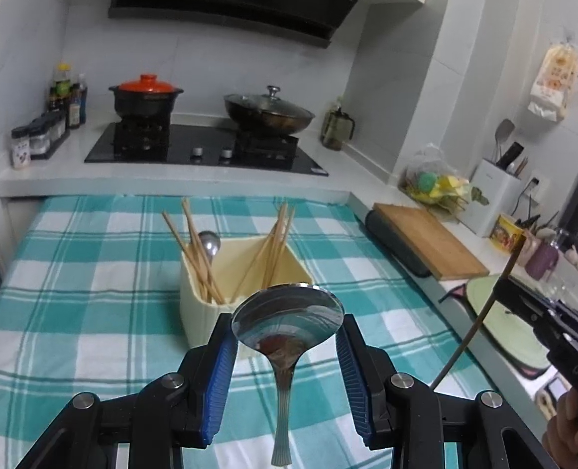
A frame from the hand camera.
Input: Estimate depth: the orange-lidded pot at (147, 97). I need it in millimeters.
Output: 763 millimeters
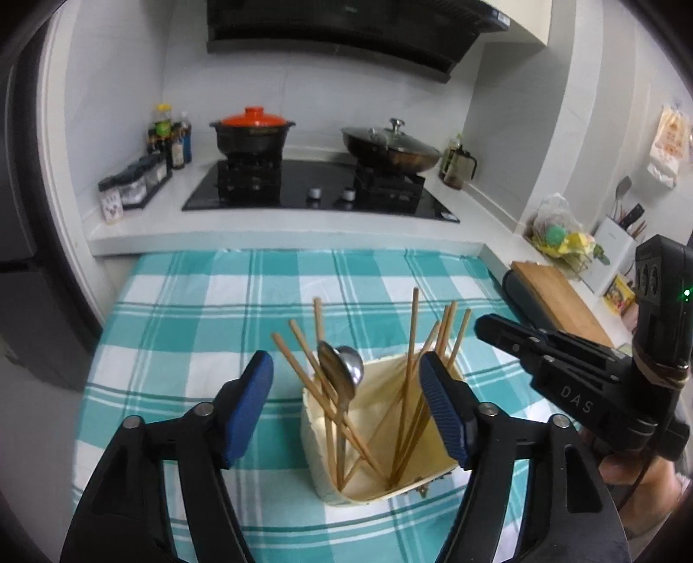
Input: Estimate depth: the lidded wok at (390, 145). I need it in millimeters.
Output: 616 millimeters
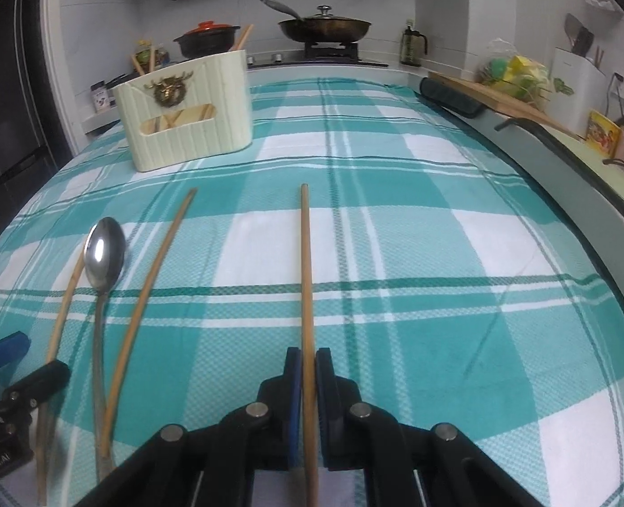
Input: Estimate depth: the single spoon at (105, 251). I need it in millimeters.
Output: 157 millimeters
